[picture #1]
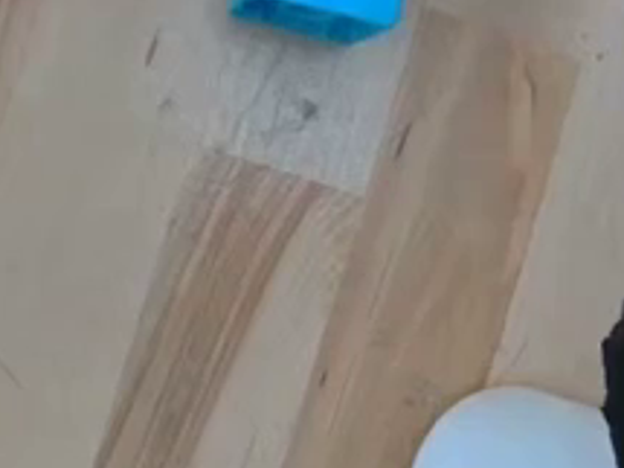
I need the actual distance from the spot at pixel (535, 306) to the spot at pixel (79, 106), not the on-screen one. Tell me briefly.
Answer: That's roughly 122 mm.
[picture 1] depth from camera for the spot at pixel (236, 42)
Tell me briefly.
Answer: Looks like 220 mm.
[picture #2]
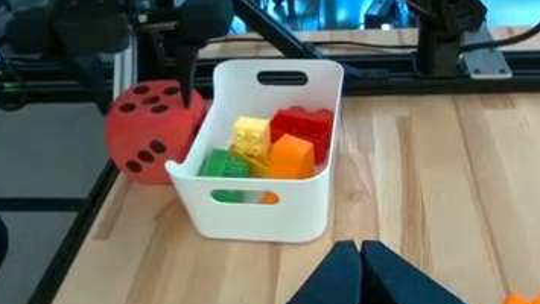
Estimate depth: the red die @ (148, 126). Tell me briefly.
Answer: About 485 mm from the camera.
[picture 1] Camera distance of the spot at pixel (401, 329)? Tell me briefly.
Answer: Close to 235 mm.
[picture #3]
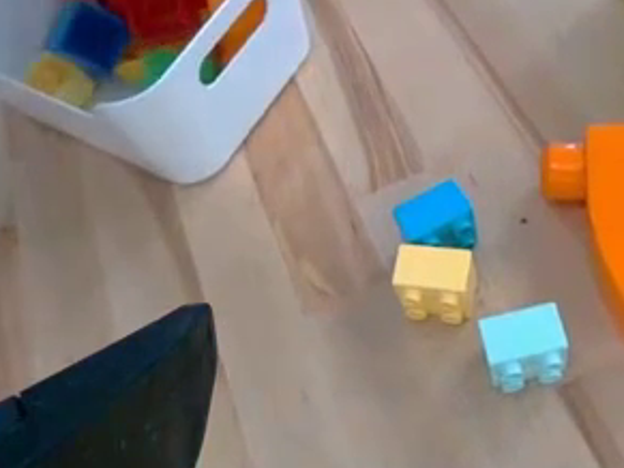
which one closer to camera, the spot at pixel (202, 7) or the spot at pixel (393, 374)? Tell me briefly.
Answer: It looks like the spot at pixel (393, 374) is nearer.
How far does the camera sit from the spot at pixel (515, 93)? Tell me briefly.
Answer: Looks like 360 mm.
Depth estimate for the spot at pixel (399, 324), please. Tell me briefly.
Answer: The spot at pixel (399, 324) sits about 317 mm away.
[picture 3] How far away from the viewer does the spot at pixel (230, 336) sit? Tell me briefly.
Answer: Somewhere near 340 mm.
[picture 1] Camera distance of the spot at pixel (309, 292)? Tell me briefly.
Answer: Estimated at 229 mm.
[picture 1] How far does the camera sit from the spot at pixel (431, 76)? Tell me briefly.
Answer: About 232 mm from the camera.
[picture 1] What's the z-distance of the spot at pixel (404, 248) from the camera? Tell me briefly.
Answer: Roughly 234 mm from the viewpoint.
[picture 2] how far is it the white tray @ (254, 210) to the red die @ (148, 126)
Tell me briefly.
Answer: Looks like 144 mm.
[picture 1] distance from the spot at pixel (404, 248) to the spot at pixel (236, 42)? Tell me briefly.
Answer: Just about 64 mm.
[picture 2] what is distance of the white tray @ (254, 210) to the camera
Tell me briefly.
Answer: Looks like 414 mm.
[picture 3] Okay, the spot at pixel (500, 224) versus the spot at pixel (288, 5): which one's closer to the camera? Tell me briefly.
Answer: The spot at pixel (500, 224) is the nearer one.
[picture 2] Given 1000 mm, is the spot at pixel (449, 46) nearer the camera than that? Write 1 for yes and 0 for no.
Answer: 1
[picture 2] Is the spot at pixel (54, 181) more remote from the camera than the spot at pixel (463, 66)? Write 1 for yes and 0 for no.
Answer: 1
